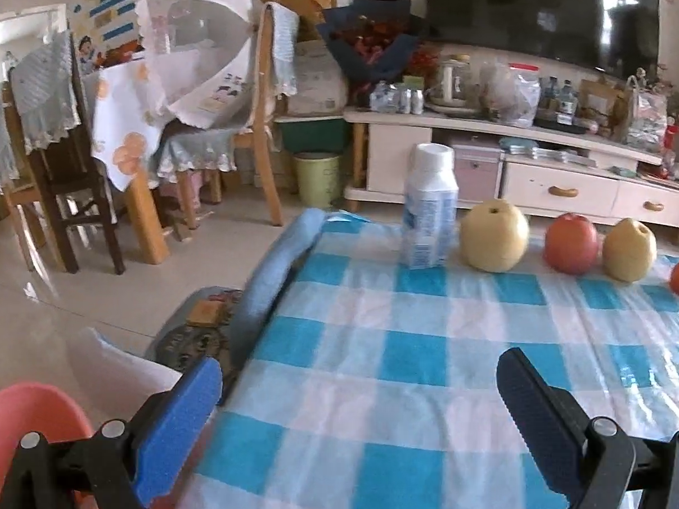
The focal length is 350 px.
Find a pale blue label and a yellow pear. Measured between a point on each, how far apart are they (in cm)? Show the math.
Pale blue label: pixel (428, 206), depth: about 34.3 cm
Yellow pear: pixel (493, 237), depth: about 35.1 cm
Difference across the image: about 7.9 cm
Depth difference = 35.1 - 34.3 = 0.8 cm
Total distance = sqrt(difference across the image^2 + depth difference^2) = sqrt(7.9^2 + 0.8^2) = 7.9 cm
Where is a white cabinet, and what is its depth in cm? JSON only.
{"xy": [520, 162], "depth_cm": 123.3}
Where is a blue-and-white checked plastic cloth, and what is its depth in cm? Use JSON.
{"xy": [391, 397], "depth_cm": 24.5}
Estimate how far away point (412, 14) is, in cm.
118.8
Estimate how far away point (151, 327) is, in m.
0.927
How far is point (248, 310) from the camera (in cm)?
33.3
